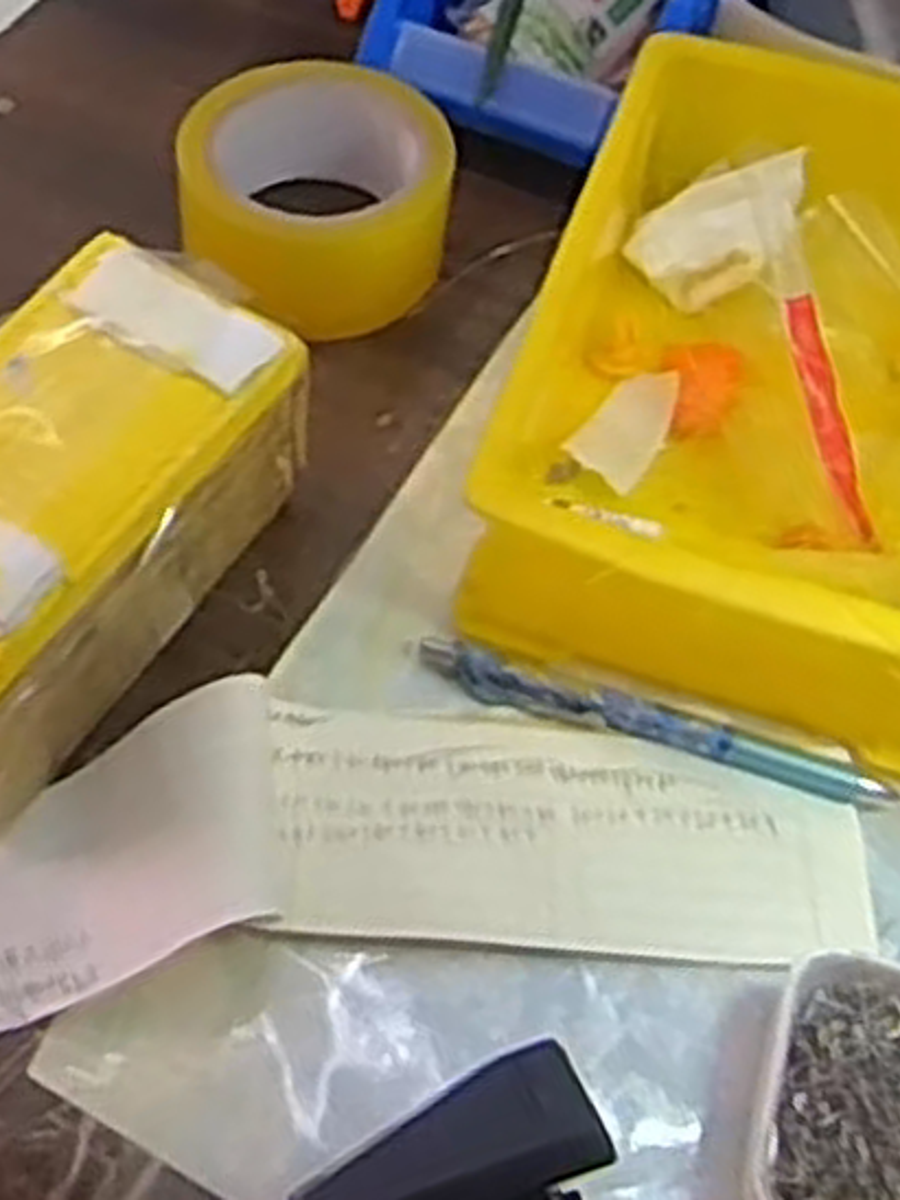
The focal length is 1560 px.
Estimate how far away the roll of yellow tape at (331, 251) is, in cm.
58.9
